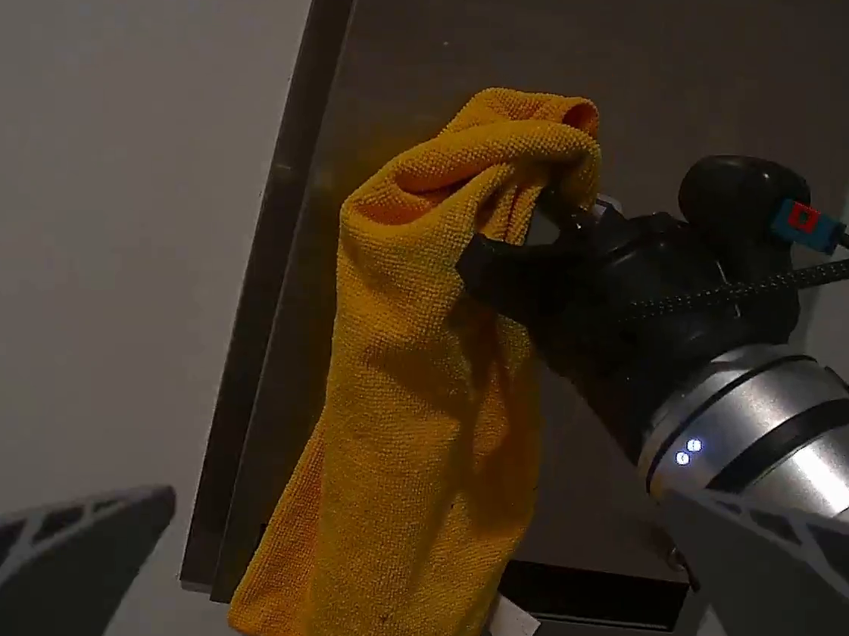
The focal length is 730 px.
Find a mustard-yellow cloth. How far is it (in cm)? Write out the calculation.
Location: (401, 515)
Opposite edges: (331, 361), (538, 419)
Apparent size = √((538 - 331)² + (419 - 361)²) = 215 px
Physical size ≈ 9.8 cm
Distance = focal length · physical size / apparent size = 730 · 9.8 / 215 = 33.3 cm
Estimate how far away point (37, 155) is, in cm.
37.5
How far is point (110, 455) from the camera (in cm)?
41.0
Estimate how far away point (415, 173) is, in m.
0.311
